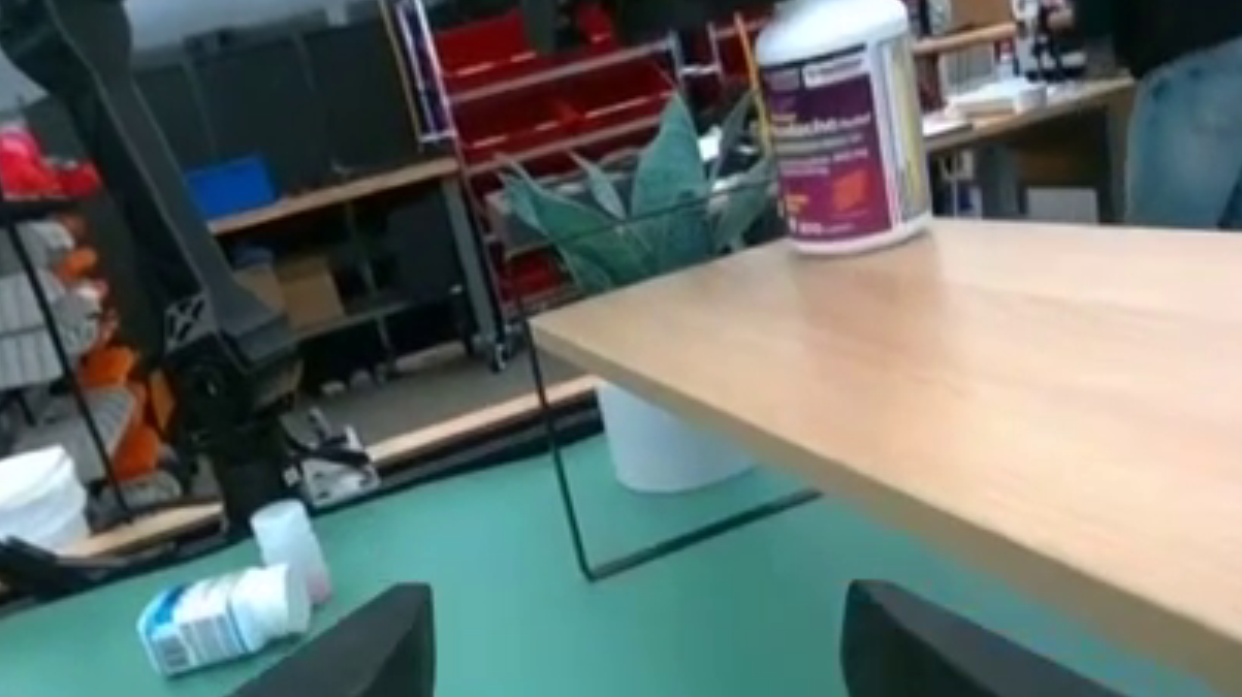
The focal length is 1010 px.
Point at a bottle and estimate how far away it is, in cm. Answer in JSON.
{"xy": [834, 51], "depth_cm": 40.3}
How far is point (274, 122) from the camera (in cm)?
394.6
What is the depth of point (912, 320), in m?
0.335
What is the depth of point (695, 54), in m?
4.208
